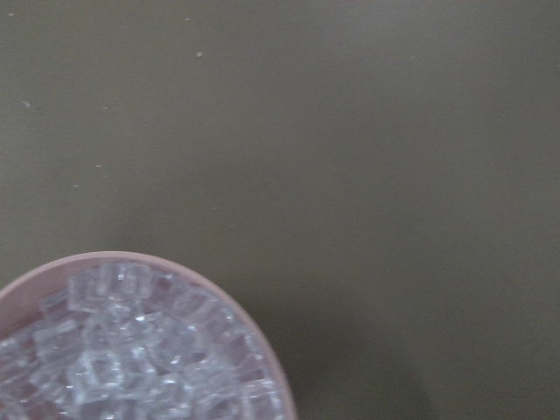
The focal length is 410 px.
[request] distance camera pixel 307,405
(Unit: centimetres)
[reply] 30.4 cm.
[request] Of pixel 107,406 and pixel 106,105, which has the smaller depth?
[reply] Pixel 107,406.
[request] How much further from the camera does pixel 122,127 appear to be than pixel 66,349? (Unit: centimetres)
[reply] 8.1 cm.
